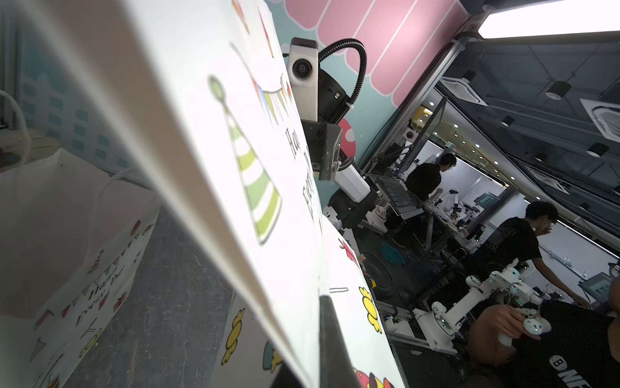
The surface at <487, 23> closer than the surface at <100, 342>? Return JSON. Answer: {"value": false}
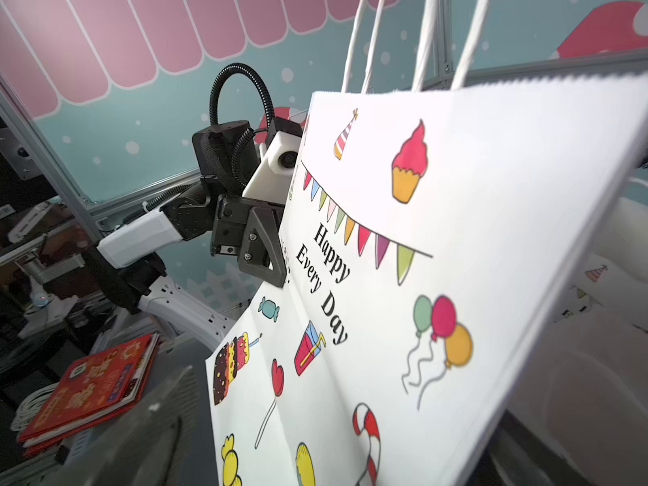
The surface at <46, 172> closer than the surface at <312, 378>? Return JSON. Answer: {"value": false}
